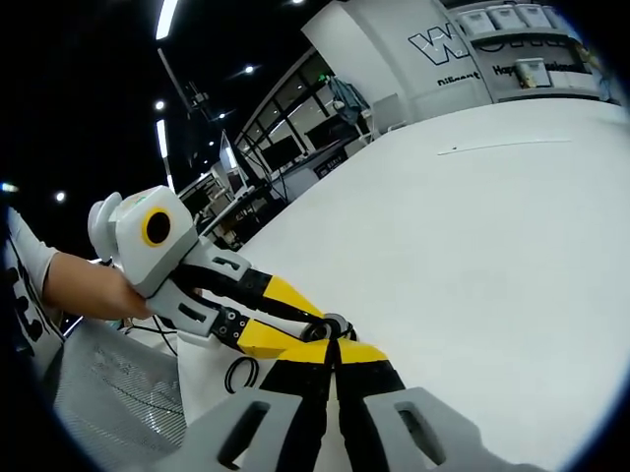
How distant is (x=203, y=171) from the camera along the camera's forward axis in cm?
414.6

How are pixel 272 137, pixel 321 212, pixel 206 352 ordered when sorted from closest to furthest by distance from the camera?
pixel 206 352
pixel 321 212
pixel 272 137

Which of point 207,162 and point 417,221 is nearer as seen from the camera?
point 417,221

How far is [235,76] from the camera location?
7.767 feet

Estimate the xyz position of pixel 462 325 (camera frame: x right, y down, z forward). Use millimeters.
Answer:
(84, 52, 99)

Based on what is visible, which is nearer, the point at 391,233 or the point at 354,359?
the point at 354,359

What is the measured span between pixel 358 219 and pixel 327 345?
0.746 ft

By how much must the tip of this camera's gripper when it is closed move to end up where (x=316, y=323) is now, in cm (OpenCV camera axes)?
(-1.0, -0.2, 1.9)

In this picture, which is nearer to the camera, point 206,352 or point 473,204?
point 473,204

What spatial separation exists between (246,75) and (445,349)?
13.081 feet

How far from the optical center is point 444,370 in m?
0.085

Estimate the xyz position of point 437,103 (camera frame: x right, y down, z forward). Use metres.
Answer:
(0.612, -0.749, 0.823)

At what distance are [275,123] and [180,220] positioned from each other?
4.457 m

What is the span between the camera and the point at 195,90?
577mm

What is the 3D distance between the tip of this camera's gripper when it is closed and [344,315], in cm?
4.2

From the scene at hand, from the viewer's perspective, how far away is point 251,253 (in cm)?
46.7

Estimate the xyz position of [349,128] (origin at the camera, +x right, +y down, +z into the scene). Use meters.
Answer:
(0.294, -1.323, 2.166)

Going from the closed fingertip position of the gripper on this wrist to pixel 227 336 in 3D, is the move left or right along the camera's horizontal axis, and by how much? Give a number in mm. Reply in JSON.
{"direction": "left", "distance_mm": 67}

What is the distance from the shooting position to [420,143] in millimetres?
472

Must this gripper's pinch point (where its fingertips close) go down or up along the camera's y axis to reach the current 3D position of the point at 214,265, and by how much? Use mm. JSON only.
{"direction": "up", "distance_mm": 44}

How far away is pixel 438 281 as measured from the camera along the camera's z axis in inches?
5.43

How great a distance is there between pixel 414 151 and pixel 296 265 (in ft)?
1.260

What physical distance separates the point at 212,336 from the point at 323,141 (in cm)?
330.6

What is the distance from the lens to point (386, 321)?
0.454 ft

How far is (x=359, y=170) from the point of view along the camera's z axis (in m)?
0.548

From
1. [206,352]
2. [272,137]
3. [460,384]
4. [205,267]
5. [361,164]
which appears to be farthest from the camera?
[272,137]

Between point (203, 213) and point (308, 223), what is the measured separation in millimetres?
3399
